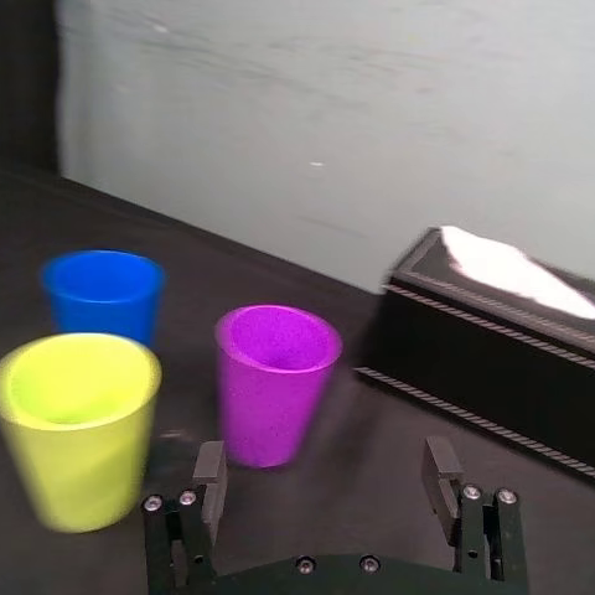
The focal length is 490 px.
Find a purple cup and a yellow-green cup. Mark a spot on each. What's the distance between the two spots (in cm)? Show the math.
Purple cup: pixel (279, 350), depth ≈ 30.5 cm
Yellow-green cup: pixel (72, 397), depth ≈ 24.4 cm
Difference in the image plane ≈ 10.4 cm
Depth difference = 30.5 - 24.4 = 6.1 cm
Distance = √(difference in the image plane² + depth difference²) = √(10.4² + 6.1²) = 12.1 cm
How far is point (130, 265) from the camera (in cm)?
31.8
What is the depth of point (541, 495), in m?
0.31
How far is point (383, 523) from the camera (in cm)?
27.3
